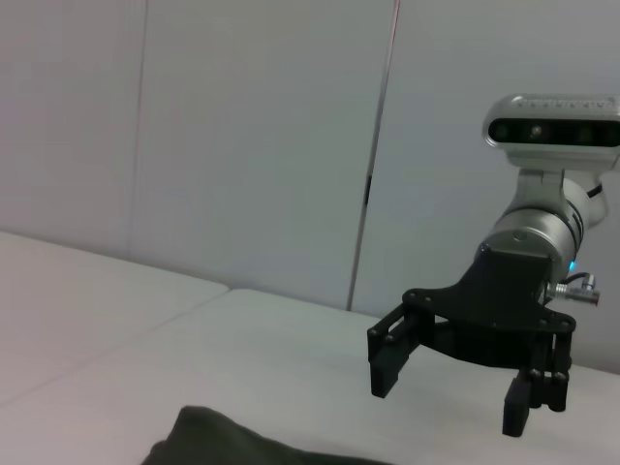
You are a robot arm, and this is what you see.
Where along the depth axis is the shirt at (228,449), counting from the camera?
432 mm from the camera.
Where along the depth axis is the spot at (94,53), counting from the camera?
869 mm from the camera.
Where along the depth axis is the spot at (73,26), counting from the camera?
869 mm from the camera.
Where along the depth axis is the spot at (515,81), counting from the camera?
716 mm from the camera.
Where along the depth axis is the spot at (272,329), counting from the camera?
709 mm from the camera.
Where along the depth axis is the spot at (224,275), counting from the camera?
874 mm from the camera.
